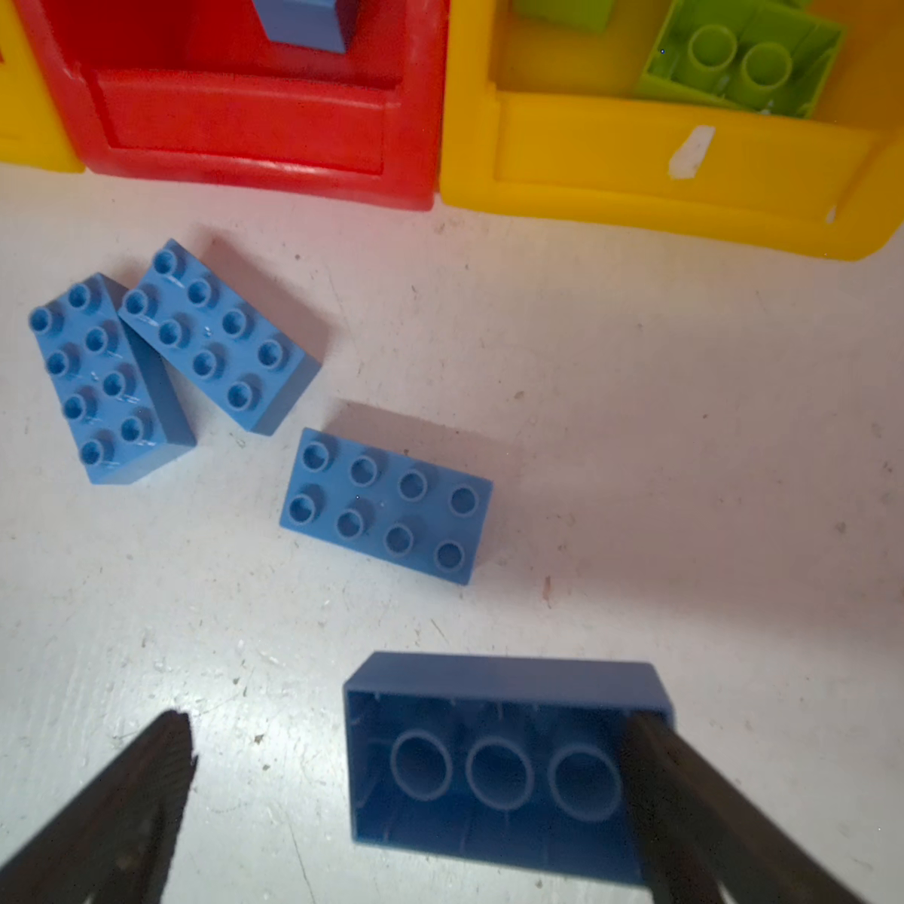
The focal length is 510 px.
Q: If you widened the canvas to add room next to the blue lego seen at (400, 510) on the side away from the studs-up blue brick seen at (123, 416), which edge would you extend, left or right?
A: right
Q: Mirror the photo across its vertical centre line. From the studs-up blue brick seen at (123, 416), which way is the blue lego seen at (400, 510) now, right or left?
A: left
